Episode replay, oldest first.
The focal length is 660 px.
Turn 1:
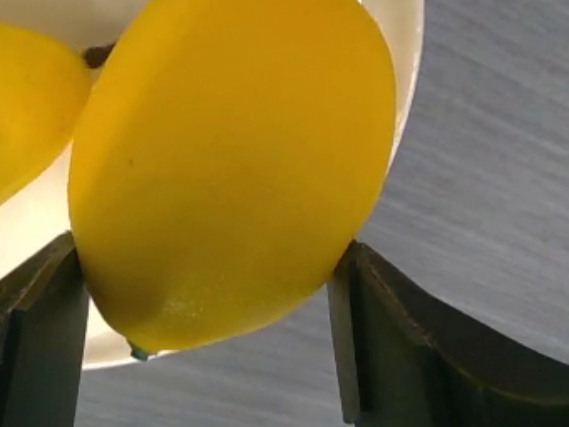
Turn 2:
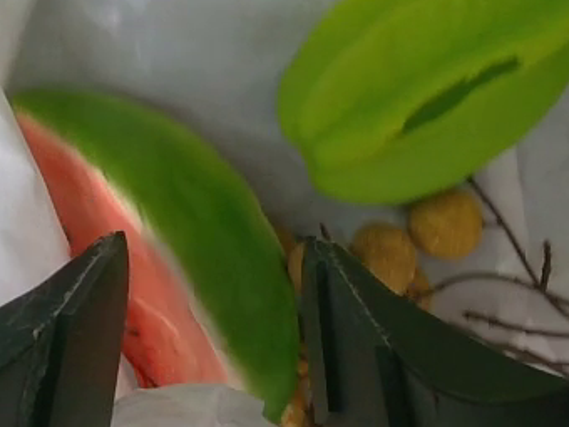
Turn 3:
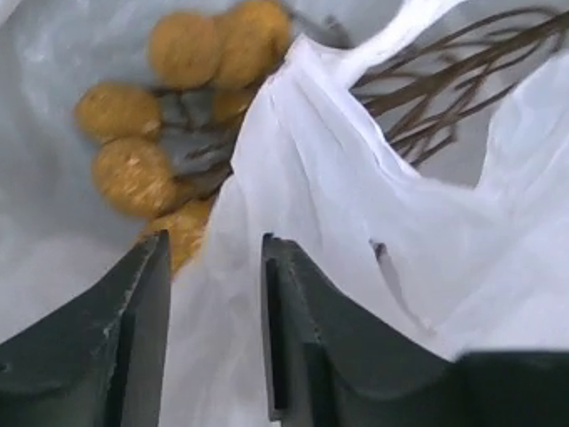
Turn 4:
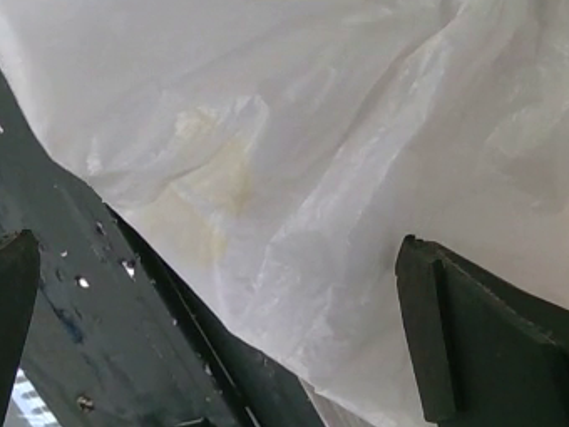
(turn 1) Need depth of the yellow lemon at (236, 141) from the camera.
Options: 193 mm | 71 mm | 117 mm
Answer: 117 mm
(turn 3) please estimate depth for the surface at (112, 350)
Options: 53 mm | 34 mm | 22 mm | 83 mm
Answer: 83 mm
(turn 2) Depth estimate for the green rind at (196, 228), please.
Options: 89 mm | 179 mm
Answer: 179 mm
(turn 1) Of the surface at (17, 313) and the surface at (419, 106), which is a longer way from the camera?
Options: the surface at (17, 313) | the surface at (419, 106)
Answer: the surface at (419, 106)
